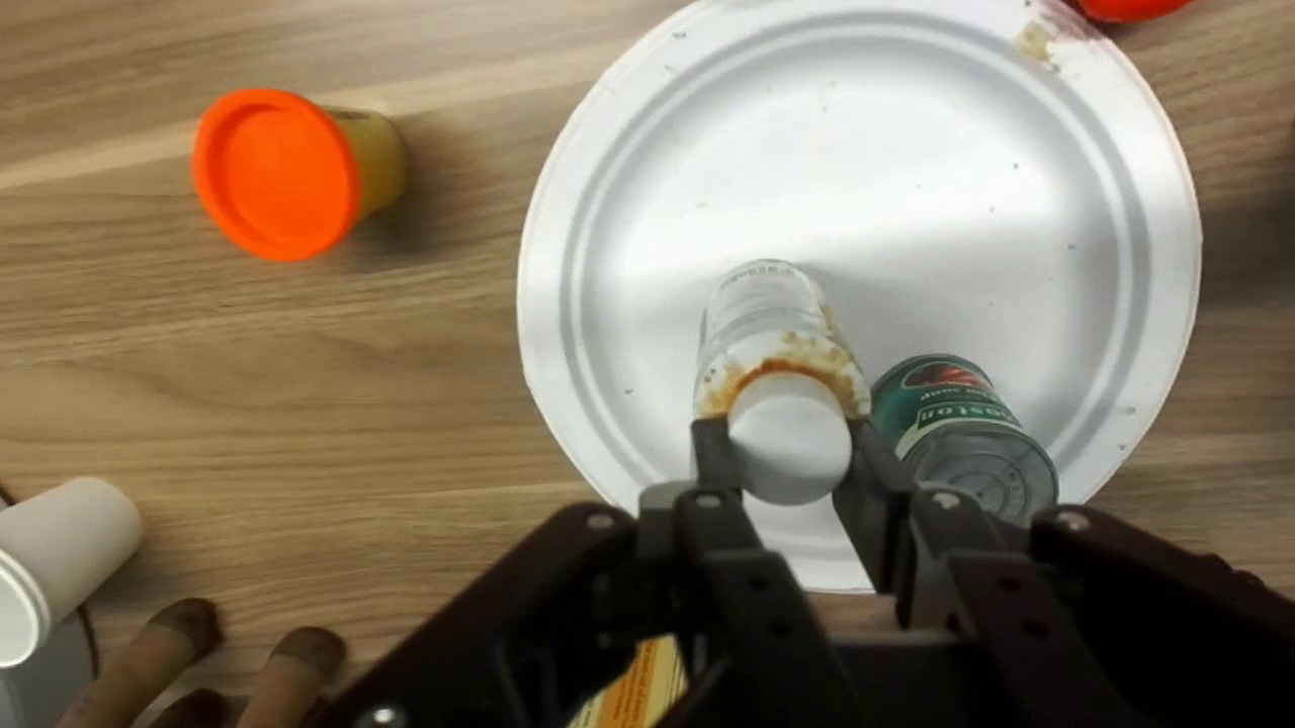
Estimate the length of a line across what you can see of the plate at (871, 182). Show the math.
Physical span ≈ 21.2 cm
Opposite edges: (519, 259), (1200, 244)
Span in pixels = √((1200 - 519)² + (259 - 244)²) = 681 px
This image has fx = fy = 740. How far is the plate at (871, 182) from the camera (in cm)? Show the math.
Distance = focal length × physical span / span in pixels = 740 × 21.2 / 681 = 23.0 cm
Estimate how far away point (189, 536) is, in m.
0.36
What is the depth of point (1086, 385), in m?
0.25
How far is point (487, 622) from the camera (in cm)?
9.6
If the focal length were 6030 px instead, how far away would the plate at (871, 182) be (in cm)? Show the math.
Distance = focal length × physical span / span in pixels = 6030 × 21.2 / 681 = 187.7 cm
